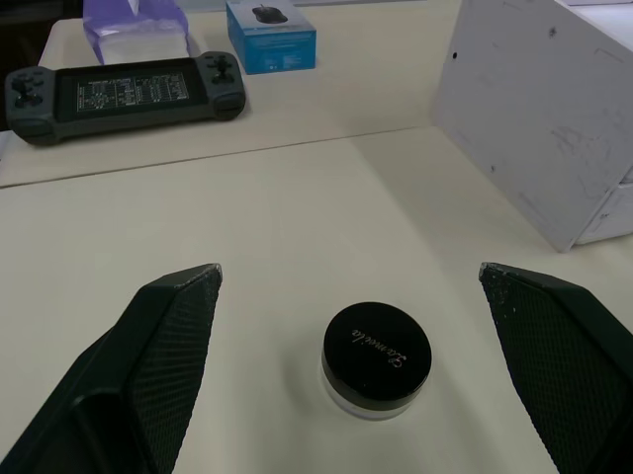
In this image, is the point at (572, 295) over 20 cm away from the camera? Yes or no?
No.

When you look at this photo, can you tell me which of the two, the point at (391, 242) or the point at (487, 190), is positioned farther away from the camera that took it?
The point at (487, 190).

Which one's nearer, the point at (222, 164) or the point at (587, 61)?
The point at (587, 61).

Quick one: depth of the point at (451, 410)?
17.3 cm.

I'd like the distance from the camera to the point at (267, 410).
17.3 cm.

